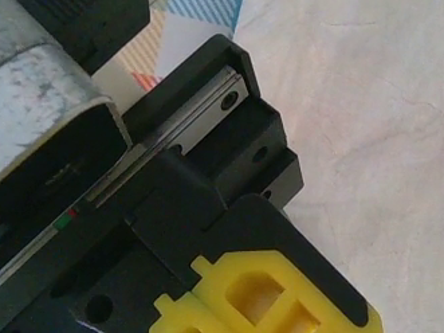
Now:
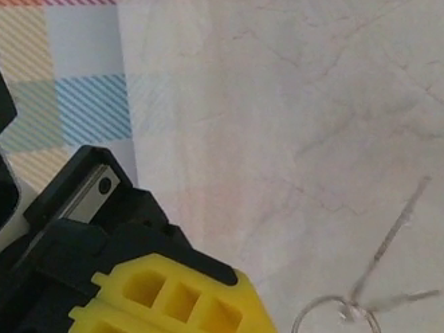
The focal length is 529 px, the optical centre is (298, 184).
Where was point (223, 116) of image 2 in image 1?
[373, 26]
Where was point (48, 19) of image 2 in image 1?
out of view
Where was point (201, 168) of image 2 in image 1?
[319, 73]
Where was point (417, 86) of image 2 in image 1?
out of view
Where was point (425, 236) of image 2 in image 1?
out of view
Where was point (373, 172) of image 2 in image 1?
out of view
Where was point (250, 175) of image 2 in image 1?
[384, 91]
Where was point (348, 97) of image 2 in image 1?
out of view
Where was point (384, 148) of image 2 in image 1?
out of view
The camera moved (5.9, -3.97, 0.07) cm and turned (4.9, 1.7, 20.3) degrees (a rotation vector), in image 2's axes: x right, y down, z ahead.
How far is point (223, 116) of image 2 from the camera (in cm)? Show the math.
Same point in image 1: (373, 26)
Lens distortion: small
With the camera's turn undone = (373, 26) rotated by (-4.9, -1.7, -20.3) degrees = (306, 61)
Shift in x = 306 - 223 = 83 px
Pixels from centre = 306 - 298 = 8 px
Depth = (focal length * move right - pixels from centre * move ahead) / shift = (529 * 5.9 - 8 * 0.07) / 83 = (3121.1 - 0.56) / 83 = 3120.54 / 83 = 37.6 cm
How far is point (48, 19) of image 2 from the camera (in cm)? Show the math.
Same point in image 1: out of view, so can't triangulate
Depth by eye ≈ 63.6 cm
